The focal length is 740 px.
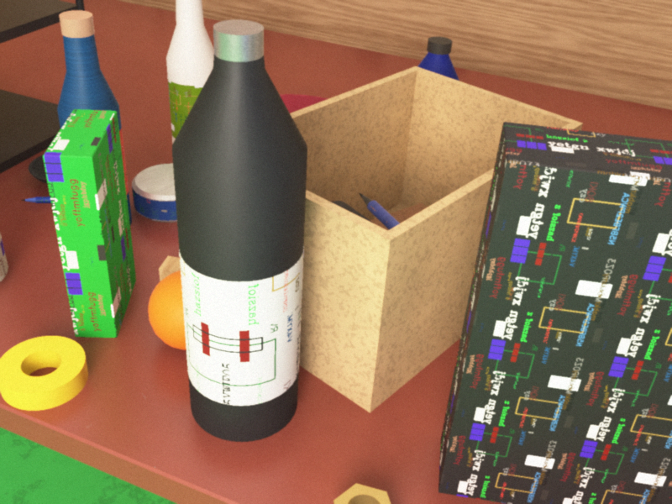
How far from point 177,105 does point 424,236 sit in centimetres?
45.7

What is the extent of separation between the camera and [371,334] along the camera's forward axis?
570 millimetres

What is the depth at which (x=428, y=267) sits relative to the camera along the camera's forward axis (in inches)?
22.91

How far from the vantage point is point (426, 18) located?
1297mm

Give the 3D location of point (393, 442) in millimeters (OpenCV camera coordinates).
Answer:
(46, 151, 586)

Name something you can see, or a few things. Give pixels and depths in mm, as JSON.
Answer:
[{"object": "bottle", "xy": [241, 242], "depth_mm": 474}, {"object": "box", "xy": [91, 220], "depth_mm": 599}]

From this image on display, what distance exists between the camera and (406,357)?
62.2cm

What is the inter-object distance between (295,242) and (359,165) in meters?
0.310

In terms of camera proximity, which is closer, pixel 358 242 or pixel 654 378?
pixel 654 378

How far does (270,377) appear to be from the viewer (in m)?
0.549

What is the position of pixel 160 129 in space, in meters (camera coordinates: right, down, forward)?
(-0.245, -0.171, 1.036)

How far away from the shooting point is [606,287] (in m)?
0.429

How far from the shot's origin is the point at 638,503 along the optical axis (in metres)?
0.522

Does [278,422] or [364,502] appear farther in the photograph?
[278,422]

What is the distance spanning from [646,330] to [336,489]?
9.77 inches

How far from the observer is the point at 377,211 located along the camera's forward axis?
724 millimetres

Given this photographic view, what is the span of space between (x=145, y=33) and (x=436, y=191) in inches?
30.72
